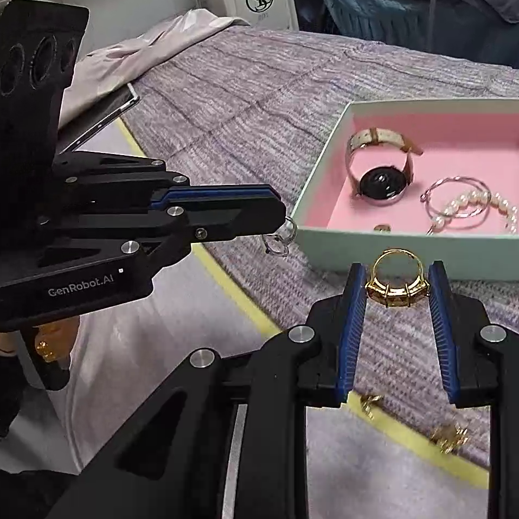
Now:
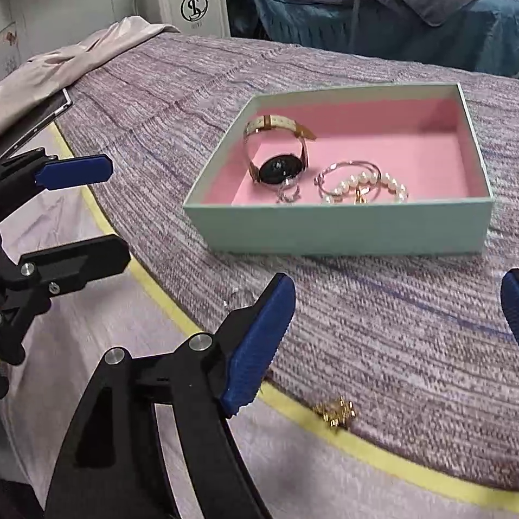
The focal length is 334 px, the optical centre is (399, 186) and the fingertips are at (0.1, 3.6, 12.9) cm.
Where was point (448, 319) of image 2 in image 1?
out of view
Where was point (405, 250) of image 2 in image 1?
[516, 277]
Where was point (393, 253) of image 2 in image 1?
[505, 279]
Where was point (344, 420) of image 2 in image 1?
[456, 447]
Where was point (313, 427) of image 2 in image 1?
[422, 451]
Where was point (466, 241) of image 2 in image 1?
out of view
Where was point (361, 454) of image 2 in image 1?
[468, 476]
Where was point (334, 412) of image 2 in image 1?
[447, 439]
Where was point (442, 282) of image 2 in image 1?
out of view
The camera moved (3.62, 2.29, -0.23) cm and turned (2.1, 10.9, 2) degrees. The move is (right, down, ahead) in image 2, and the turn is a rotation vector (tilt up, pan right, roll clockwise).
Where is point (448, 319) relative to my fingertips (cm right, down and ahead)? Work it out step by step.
Same point in image 1: out of view, so can't triangulate
Depth by eye ≈ 18.1 cm
Right of the camera ≈ 2.9 cm
Down from the camera ≈ 7.7 cm
From the fingertips = (right, down, depth) - fingertips = (2.9, 7.7, 18.1) - (0.1, 3.6, 12.9) = (2.8, 4.1, 5.2) cm
Would closing now pinch that exact spot? no
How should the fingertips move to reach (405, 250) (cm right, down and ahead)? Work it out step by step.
Same point in image 1: (516, 277)
Lens distortion: too large to triangulate
Depth by eye ≈ 21.1 cm
Right of the camera = (x - centre x) × depth / focal length = (405 - 399) × 21.1 / 334 = 0.4 cm
Down from the camera = (y - centre y) × depth / focal length = (250 - 186) × 21.1 / 334 = 4.0 cm
From the fingertips = (right, down, depth) - fingertips = (0.4, 4.0, 21.1) - (0.1, 3.6, 12.9) = (0.3, 0.4, 8.2) cm
Would closing now pinch that exact spot? no
